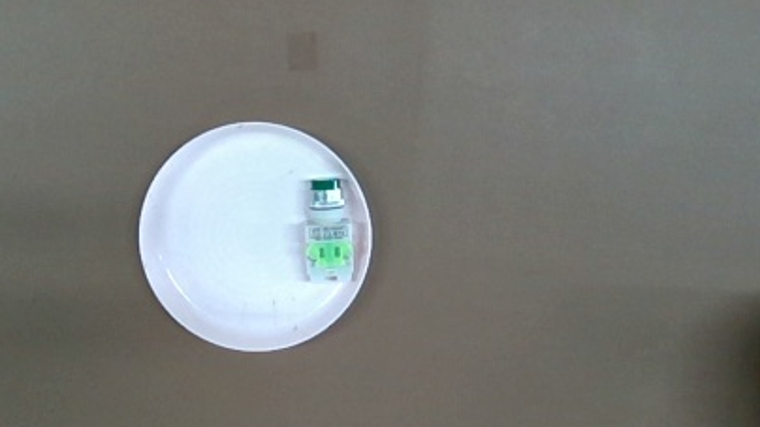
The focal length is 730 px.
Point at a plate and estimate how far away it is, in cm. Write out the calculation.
Location: (226, 200)
Edges: (140, 237), (371, 237)
Apparent size = 371 - 140 = 231 px
Physical size ≈ 18.7 cm
Distance = focal length × physical size / apparent size = 730 × 18.7 / 231 = 59.1 cm
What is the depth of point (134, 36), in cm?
58.2
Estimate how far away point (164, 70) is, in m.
0.585
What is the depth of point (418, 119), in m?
0.589
